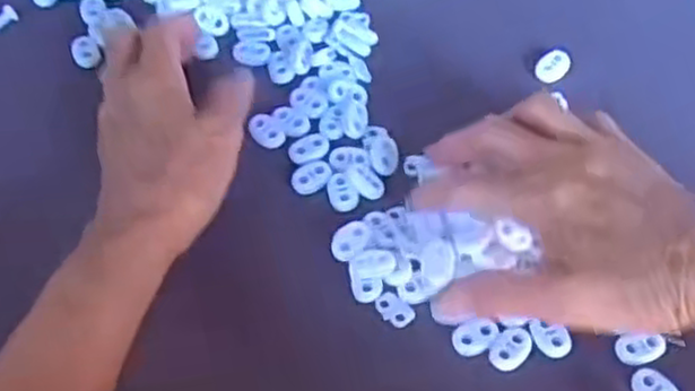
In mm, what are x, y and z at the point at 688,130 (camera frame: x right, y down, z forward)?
(184, -35, 443)

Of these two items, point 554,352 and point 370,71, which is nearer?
point 554,352

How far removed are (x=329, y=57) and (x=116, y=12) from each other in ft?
0.453

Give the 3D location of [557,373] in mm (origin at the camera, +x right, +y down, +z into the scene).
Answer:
(95, 81, 366)

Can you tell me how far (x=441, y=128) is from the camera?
45.1cm

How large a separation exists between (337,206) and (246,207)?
0.049 meters

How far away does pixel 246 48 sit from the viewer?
0.484 meters

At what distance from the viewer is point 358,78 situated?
46.7cm

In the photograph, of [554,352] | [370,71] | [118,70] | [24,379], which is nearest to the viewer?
[24,379]

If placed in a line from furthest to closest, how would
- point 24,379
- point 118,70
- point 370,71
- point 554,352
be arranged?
point 370,71, point 118,70, point 554,352, point 24,379

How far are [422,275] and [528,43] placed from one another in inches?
6.95

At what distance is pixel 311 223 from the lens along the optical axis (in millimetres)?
420

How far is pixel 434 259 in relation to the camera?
387 mm

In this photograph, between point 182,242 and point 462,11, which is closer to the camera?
point 182,242

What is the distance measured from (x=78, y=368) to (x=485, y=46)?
298 mm

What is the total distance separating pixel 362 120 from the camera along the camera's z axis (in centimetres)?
44.9

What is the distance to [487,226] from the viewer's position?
390 millimetres

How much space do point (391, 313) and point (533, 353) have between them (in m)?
0.068

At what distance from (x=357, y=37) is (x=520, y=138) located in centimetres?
13.9

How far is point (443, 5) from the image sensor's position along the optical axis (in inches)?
20.01

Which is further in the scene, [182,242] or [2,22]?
[2,22]

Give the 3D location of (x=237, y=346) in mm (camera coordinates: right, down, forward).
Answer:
(-54, 74, 395)

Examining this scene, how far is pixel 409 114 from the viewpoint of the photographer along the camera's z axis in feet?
1.495
